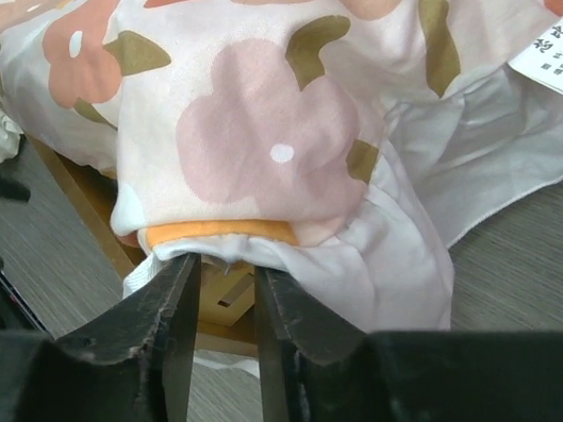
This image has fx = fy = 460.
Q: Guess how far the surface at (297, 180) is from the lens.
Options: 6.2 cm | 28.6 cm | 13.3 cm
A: 13.3 cm
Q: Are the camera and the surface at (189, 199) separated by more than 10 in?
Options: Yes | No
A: No
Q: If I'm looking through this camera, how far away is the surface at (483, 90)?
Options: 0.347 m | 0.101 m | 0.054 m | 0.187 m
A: 0.187 m
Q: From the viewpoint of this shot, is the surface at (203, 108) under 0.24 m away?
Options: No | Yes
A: Yes
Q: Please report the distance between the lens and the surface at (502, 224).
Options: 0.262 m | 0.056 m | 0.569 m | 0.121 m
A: 0.262 m
